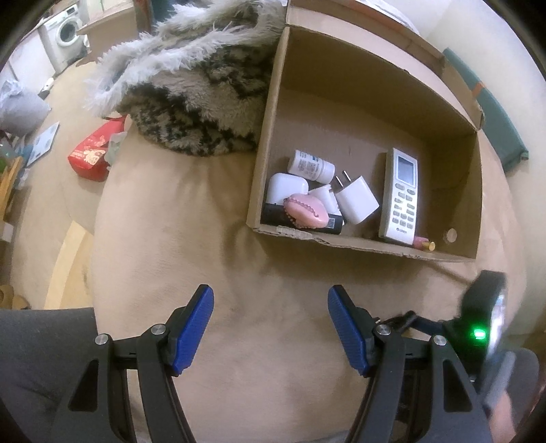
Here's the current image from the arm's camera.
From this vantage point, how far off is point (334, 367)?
about 18.4 centimetres

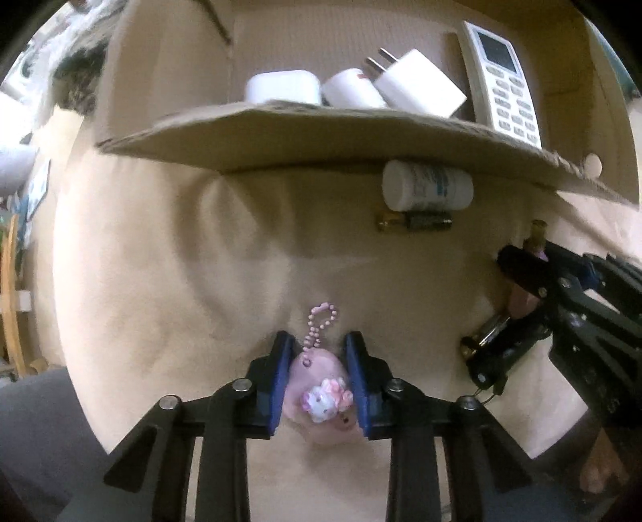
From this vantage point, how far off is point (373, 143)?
about 6.6 centimetres

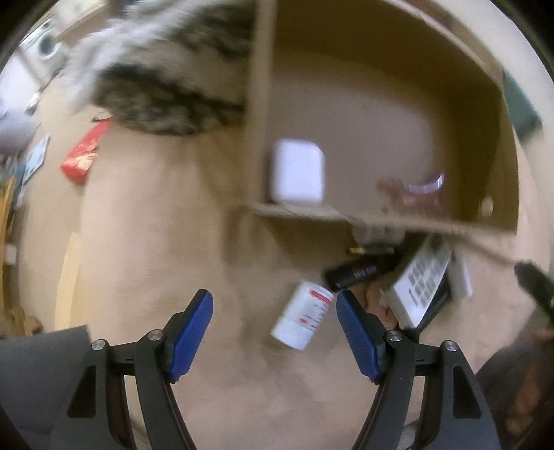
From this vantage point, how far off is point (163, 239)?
about 15.5 centimetres

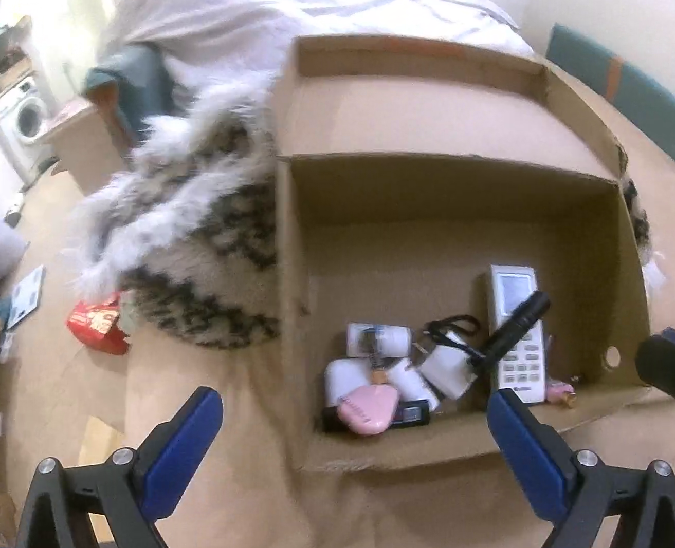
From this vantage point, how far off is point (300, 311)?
about 21.4 centimetres

